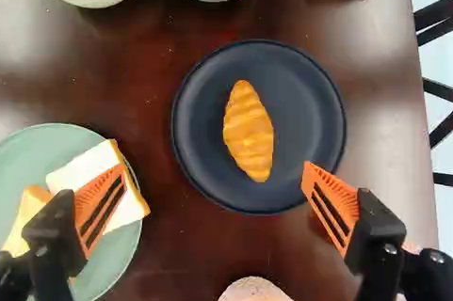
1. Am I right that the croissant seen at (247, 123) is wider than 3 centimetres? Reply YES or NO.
YES
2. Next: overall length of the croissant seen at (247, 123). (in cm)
about 13.0 centimetres
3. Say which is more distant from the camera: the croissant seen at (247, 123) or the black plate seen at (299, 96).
the black plate
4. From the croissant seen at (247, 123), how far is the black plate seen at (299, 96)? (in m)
about 0.109 metres
